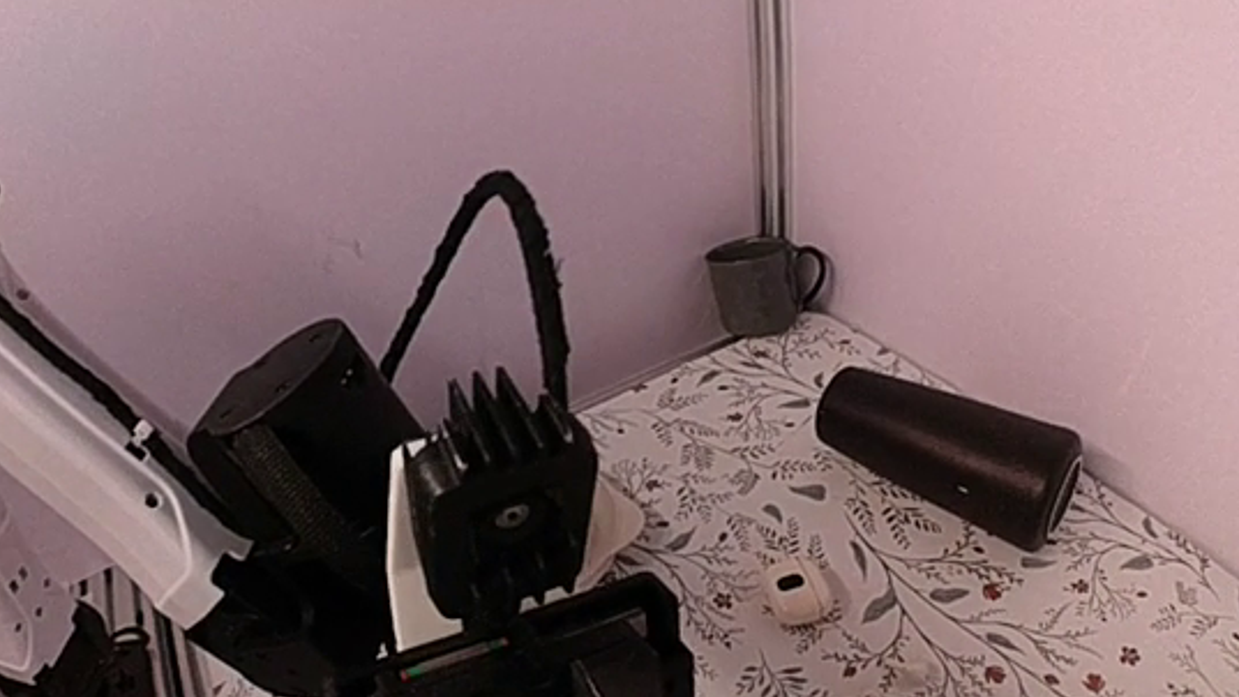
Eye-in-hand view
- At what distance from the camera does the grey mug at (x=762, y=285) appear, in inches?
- 31.5in.
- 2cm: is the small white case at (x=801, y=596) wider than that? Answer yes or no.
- Yes.
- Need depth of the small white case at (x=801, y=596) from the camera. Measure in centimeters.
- 52.4cm.
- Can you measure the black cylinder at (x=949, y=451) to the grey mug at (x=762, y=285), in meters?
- 0.309m.
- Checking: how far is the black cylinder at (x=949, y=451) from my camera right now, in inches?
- 21.9in.
